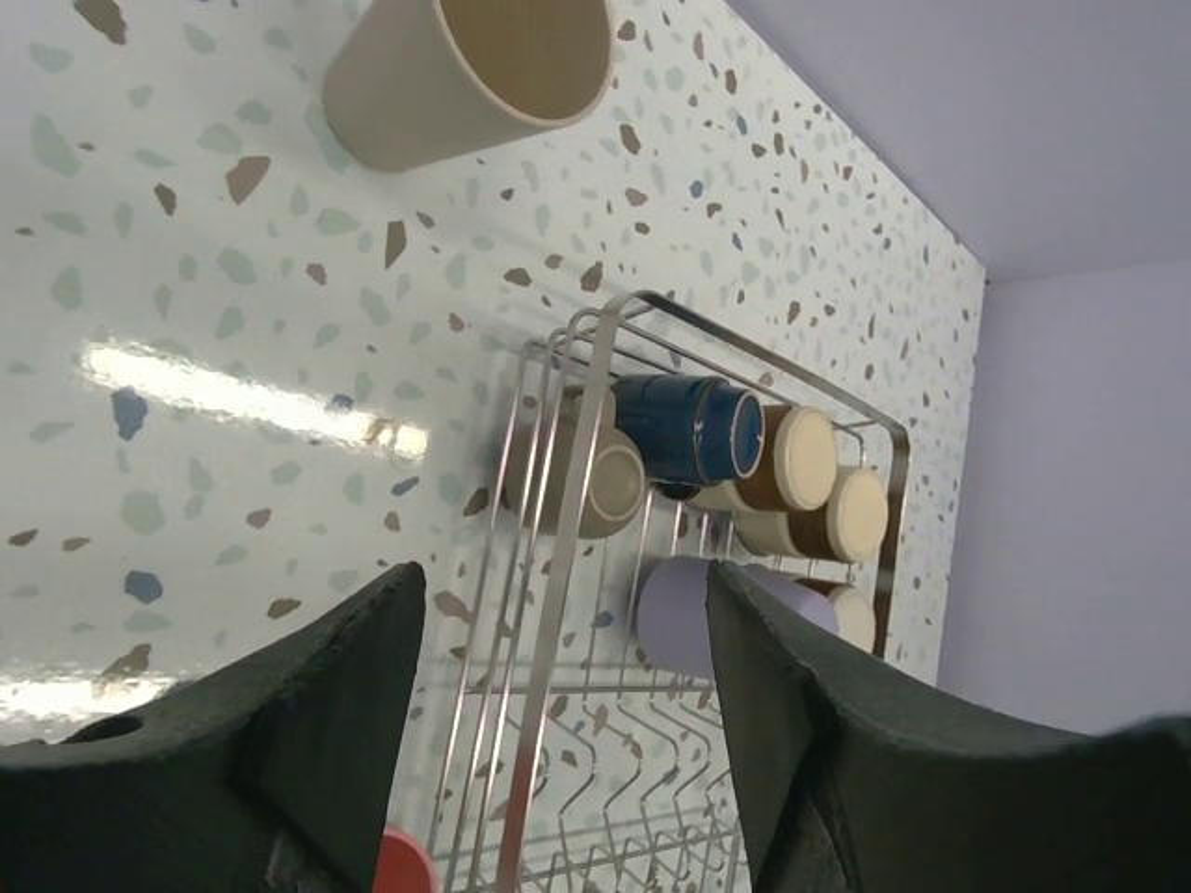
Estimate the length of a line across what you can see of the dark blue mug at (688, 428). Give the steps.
Physical size: about 6.1 cm
Edges: (688, 376), (688, 484)
Size in pixels = 484 - 376 = 108 px
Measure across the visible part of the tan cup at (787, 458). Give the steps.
Physical size: about 6.3 cm
Edges: (787, 406), (787, 510)
Size in pixels = 510 - 406 = 104 px
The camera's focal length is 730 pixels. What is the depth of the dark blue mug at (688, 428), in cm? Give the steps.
Depth = focal length * physical size / size in pixels = 730 * 6.1 / 108 = 41.2 cm
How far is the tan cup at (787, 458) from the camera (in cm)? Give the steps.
Depth = focal length * physical size / size in pixels = 730 * 6.3 / 104 = 44.2 cm
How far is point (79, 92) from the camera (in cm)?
28.3
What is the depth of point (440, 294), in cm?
39.3
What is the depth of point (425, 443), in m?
0.390
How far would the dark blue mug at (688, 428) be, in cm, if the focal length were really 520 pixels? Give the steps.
Depth = focal length * physical size / size in pixels = 520 * 6.1 / 108 = 29.4 cm
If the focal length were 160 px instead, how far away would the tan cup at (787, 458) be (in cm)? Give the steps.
Depth = focal length * physical size / size in pixels = 160 * 6.3 / 104 = 9.7 cm
